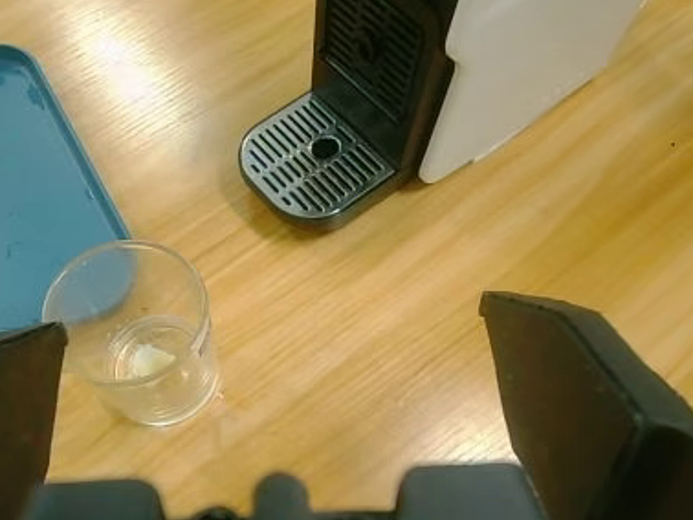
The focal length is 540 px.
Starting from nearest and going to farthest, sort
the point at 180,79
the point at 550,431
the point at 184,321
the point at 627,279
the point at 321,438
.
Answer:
the point at 550,431 < the point at 321,438 < the point at 184,321 < the point at 627,279 < the point at 180,79

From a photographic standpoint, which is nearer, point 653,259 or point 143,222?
point 143,222

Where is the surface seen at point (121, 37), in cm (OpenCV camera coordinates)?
(-17.0, -16.7, 42.9)

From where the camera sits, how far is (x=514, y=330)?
0.372 ft

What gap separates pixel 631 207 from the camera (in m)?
0.398

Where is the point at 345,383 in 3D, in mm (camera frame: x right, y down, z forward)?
(0, 70, 309)

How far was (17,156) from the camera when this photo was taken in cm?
36.1

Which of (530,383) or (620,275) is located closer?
(530,383)

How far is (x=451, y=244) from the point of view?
367 mm

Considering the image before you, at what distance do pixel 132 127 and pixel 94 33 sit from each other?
9.7 centimetres

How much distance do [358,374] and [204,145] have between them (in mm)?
193

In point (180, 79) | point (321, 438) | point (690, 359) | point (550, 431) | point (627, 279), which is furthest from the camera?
point (180, 79)

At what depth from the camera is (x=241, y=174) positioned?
14.81 inches

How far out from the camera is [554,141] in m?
0.419

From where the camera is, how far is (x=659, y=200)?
0.403 metres

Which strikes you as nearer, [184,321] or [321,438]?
[321,438]

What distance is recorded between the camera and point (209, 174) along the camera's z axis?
1.226 ft

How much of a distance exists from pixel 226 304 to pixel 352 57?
0.514ft

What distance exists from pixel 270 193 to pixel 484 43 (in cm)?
13.3

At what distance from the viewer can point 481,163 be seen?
0.403 meters

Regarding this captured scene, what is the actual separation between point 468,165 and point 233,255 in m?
0.171

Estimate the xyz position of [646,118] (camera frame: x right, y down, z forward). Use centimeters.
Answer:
(20.8, -9.5, 44.0)

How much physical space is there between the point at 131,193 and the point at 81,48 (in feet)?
0.458
